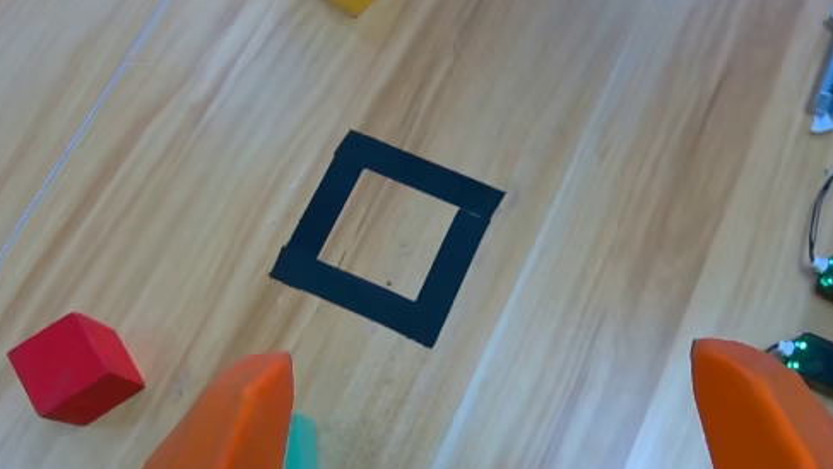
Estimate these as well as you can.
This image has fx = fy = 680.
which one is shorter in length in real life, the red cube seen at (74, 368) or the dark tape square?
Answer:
The red cube
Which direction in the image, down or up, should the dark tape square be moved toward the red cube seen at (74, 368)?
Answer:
Down
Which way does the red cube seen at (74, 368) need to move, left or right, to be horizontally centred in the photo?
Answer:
Right
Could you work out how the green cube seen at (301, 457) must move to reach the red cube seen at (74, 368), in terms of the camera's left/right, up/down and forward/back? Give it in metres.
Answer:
Left: 0.113 m; up: 0.044 m; back: 0.003 m
